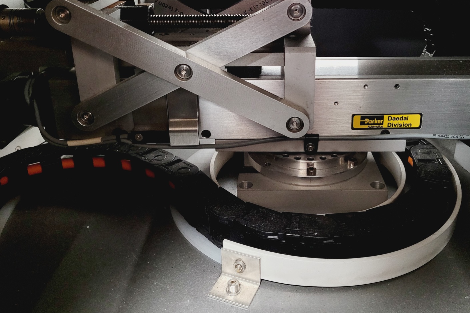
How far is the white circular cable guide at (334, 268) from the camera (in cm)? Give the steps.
Endpoints: (187, 241), (462, 193)
Real span ≈ 30.8 cm
Apparent span = sqrt((462 - 187)^2 + (241 - 193)^2) = 279 px
Focal length ≈ 430 px
Depth = focal length * real span / apparent span = 430 * 30.8 / 279 = 47.5 cm
